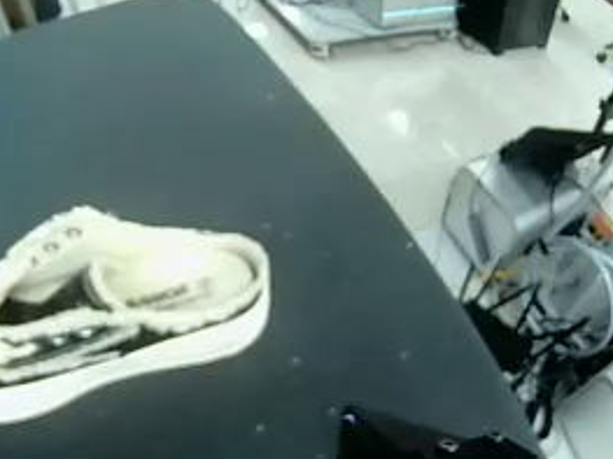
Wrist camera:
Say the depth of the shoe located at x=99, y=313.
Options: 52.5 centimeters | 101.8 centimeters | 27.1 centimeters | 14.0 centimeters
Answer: 27.1 centimeters
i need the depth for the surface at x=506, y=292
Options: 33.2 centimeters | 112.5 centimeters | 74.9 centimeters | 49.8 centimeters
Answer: 112.5 centimeters
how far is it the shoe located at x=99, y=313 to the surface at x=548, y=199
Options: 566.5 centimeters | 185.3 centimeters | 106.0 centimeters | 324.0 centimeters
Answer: 106.0 centimeters
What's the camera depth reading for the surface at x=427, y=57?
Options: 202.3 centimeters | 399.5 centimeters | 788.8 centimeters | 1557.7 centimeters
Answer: 202.3 centimeters
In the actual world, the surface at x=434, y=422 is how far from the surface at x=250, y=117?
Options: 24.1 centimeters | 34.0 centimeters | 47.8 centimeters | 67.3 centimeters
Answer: 34.0 centimeters
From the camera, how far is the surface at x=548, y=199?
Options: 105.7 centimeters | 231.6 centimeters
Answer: 105.7 centimeters
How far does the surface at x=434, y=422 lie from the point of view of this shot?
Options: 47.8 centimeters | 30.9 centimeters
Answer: 30.9 centimeters
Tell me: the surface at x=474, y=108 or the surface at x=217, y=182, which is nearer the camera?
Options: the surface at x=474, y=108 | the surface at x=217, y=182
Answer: the surface at x=217, y=182
